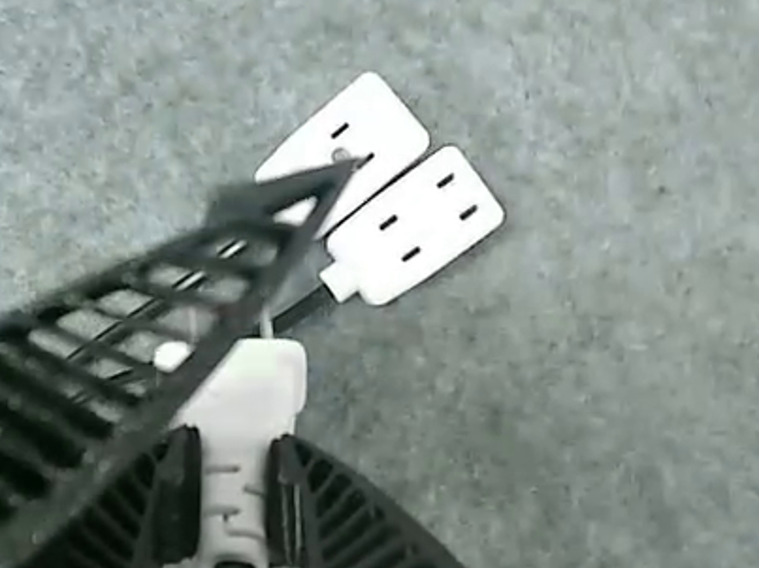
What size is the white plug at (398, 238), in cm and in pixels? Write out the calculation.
Real span ≈ 5.7 cm
Edges: (329, 289), (481, 179)
Span in pixels = √((481 - 329)² + (289 - 179)²) = 188 px
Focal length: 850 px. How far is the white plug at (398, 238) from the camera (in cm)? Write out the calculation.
Depth = focal length · real span / span in pixels = 850 · 5.7 / 188 = 25.8 cm
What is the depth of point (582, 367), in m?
0.279
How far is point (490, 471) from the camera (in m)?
0.276
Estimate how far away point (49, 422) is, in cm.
7.9
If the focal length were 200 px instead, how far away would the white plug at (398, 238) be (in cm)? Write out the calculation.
Depth = focal length · real span / span in pixels = 200 · 5.7 / 188 = 6.1 cm
